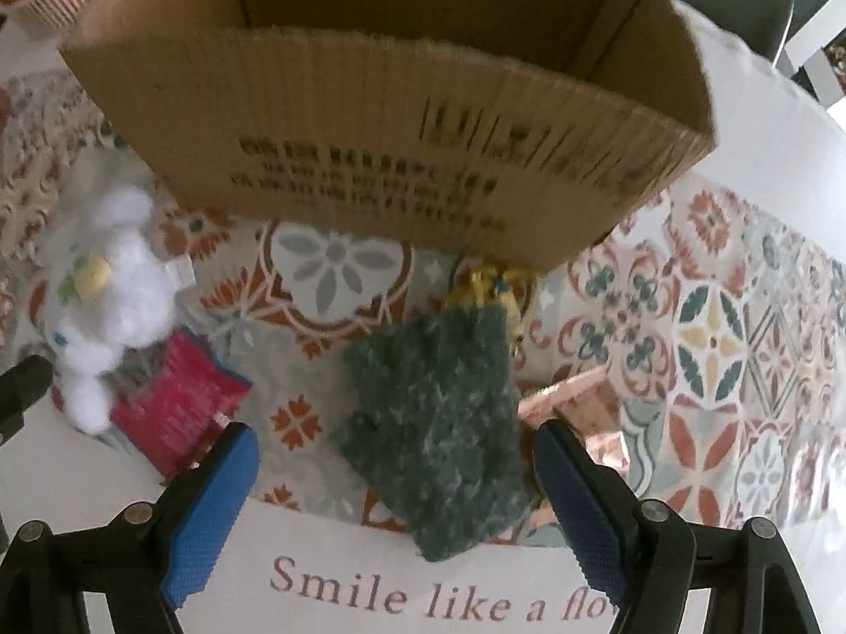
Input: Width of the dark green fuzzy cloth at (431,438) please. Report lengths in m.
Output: Approximately 0.092 m.
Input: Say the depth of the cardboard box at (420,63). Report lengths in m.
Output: Approximately 0.097 m.
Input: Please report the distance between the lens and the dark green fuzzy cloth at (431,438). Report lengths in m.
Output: Approximately 0.194 m.
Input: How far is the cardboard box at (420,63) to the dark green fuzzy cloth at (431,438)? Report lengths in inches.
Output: Approximately 6.3 in.
